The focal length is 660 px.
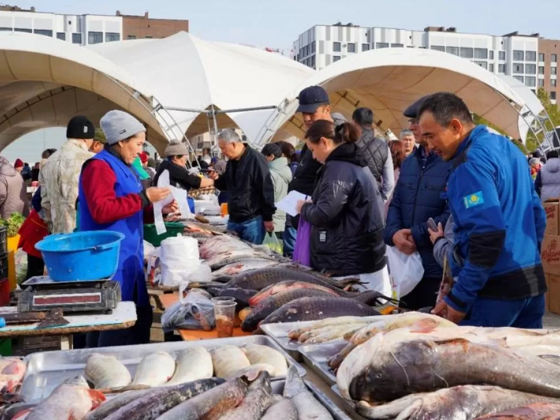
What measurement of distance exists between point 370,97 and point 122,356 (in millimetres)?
28842

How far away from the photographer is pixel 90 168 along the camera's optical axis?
4464 millimetres

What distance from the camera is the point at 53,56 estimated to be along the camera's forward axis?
21028 mm

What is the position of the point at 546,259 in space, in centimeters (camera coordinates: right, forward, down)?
(349, 851, 65)

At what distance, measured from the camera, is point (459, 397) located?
68.9 inches

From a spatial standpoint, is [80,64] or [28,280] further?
[80,64]

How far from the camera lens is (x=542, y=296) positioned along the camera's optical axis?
11.3 ft

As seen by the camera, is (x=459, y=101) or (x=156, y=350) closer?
(x=156, y=350)

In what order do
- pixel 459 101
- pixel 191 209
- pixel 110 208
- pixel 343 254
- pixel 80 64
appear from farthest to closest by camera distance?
pixel 80 64
pixel 191 209
pixel 343 254
pixel 110 208
pixel 459 101

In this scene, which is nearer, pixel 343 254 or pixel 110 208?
pixel 110 208

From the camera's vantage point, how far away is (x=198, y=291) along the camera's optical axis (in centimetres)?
399

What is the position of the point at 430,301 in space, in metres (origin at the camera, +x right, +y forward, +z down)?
(1.12, 4.88, 0.68)

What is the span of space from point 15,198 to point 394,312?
12.7 meters

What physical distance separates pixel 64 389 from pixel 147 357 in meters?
0.46

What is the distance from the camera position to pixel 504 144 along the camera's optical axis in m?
3.34

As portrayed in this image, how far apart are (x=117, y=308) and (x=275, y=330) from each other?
140cm

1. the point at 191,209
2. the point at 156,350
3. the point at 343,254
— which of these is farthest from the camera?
the point at 191,209

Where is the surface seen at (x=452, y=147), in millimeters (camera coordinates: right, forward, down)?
(886, 3354, -321)

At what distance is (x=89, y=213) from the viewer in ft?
14.9

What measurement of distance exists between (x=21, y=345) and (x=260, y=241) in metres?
3.82

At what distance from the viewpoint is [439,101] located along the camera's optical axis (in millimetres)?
3330

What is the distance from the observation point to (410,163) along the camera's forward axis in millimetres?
5161

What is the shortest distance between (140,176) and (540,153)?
21412 millimetres
